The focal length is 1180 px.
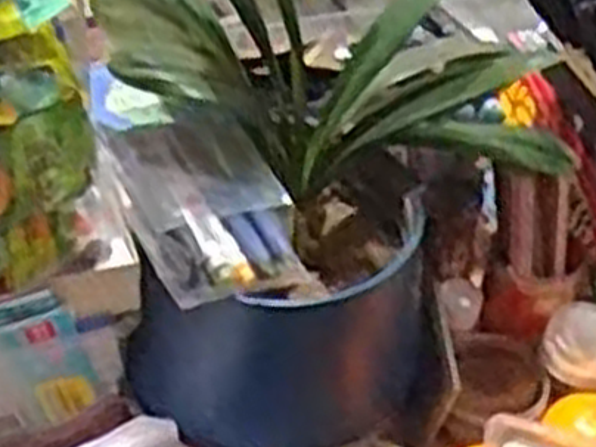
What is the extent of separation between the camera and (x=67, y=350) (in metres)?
0.605

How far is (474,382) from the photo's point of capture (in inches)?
28.10

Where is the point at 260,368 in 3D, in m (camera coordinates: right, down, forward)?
(-0.021, 0.079, 0.635)

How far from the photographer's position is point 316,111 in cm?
64.5

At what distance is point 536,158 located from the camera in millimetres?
635

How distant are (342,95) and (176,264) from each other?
5.14 inches

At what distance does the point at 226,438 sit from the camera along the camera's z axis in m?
0.648

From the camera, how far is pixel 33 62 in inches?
19.75

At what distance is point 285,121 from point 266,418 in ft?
0.537

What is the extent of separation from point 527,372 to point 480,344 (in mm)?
33

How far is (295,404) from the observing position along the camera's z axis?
2.114ft

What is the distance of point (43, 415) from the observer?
63.4cm

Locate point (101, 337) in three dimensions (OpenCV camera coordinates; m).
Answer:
(-0.103, 0.059, 0.610)

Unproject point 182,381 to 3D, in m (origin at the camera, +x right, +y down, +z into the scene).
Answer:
(-0.063, 0.086, 0.632)

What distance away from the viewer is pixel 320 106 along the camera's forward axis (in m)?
0.645
